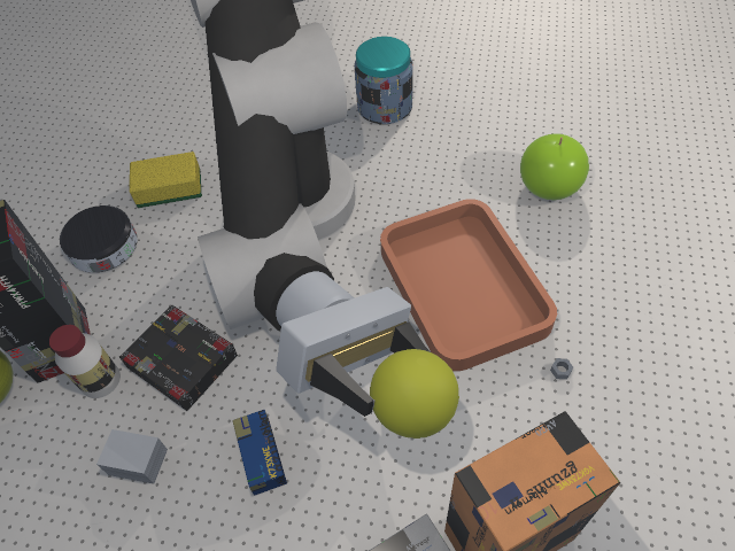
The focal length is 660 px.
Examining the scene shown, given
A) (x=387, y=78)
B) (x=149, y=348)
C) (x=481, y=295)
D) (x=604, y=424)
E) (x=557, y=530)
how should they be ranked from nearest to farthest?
(x=557, y=530), (x=604, y=424), (x=149, y=348), (x=481, y=295), (x=387, y=78)

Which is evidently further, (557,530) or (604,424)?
(604,424)

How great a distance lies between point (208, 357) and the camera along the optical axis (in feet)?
2.271

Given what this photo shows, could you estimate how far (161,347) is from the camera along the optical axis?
2.305 feet

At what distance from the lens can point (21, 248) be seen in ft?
1.993

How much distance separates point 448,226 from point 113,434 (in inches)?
17.47

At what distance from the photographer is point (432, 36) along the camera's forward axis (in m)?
1.044

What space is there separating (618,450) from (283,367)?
0.336 metres

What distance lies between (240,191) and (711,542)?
0.550 meters

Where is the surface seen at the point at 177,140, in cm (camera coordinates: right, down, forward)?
(-27.0, -19.2, 93.0)

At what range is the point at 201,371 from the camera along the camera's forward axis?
683 mm

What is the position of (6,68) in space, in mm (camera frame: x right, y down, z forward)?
(-578, -332, 1049)

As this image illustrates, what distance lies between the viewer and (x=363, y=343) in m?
0.614

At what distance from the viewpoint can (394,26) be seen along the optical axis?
3.487ft

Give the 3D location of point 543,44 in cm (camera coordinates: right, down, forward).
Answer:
(27.4, -35.9, 101.7)

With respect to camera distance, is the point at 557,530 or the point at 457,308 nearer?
the point at 557,530

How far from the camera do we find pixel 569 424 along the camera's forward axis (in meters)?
0.489

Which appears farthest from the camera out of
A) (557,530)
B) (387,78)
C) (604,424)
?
(387,78)

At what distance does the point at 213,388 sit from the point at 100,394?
11.8 centimetres

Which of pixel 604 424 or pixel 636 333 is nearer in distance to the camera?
pixel 604 424

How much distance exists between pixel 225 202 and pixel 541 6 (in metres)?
0.692

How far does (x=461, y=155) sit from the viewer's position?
0.885 meters

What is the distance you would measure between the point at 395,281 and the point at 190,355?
24.4 cm
